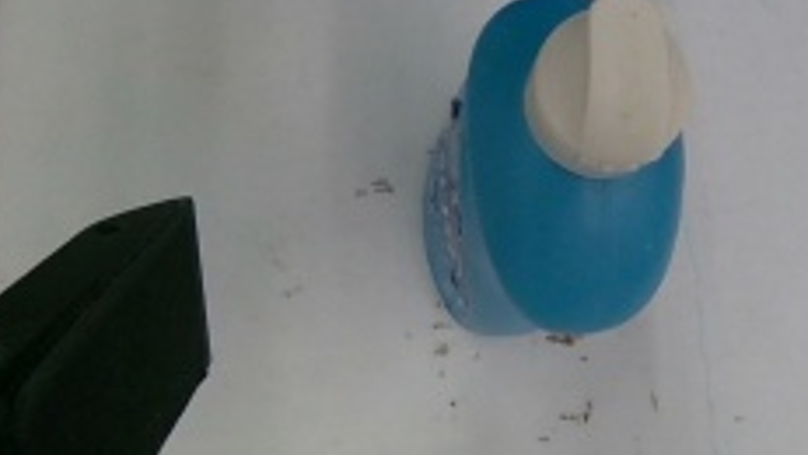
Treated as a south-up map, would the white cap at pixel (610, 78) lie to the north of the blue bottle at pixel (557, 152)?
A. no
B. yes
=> A. no
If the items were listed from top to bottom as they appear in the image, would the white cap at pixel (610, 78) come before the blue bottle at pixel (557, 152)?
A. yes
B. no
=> A. yes
